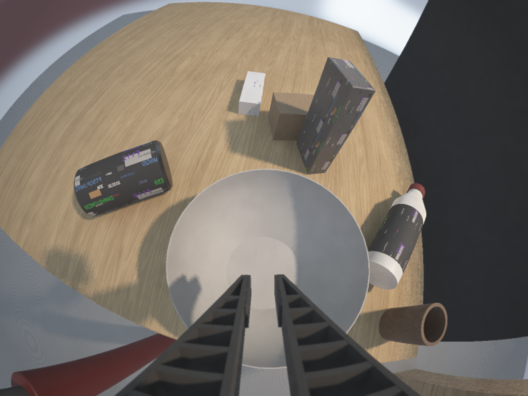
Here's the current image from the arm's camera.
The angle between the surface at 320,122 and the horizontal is 90°.
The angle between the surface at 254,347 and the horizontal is 61°.
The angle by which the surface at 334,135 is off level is 90°.
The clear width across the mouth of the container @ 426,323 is 41 millimetres.
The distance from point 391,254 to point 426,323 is 109 millimetres.
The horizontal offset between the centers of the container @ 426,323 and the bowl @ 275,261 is 193 millimetres.
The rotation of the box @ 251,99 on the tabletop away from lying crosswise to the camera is 85°.
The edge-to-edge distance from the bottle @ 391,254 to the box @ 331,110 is 108 millimetres.
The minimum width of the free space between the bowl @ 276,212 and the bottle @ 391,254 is 31 millimetres.
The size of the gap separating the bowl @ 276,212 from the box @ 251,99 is 168 millimetres.
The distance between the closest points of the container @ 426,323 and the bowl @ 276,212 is 80 millimetres.
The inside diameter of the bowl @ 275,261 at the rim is 175 millimetres.
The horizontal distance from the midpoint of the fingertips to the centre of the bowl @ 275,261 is 25 millimetres.
